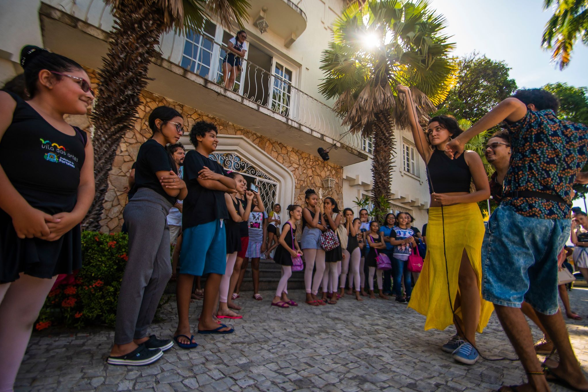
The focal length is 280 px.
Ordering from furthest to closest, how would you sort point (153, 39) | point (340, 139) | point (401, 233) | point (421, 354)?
1. point (340, 139)
2. point (401, 233)
3. point (153, 39)
4. point (421, 354)

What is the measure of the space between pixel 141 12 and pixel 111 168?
249 cm

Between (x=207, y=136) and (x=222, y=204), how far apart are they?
0.68m

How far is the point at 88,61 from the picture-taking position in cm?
553

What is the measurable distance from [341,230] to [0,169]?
16.9 feet

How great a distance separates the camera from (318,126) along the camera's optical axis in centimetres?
912

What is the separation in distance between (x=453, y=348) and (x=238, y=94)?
251 inches

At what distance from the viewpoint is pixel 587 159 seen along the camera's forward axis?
68.4 inches

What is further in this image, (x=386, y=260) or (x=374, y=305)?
(x=386, y=260)

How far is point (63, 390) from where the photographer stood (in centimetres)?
151

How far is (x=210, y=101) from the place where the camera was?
6678mm

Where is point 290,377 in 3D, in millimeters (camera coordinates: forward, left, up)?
(1825, 23, -1191)

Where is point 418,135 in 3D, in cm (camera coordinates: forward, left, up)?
(277, -125, 61)

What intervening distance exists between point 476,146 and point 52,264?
13835mm

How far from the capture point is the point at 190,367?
1.88 meters

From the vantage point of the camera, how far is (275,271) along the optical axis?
256 inches

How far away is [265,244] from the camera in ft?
19.8

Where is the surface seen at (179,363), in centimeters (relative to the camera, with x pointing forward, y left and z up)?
(194, 80, -117)

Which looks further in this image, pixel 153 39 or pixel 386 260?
pixel 386 260

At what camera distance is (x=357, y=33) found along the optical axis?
28.1ft

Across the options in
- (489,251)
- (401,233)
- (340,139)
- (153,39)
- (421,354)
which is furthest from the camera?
(340,139)

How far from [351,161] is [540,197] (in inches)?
331

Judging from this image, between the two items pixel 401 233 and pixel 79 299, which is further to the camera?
pixel 401 233
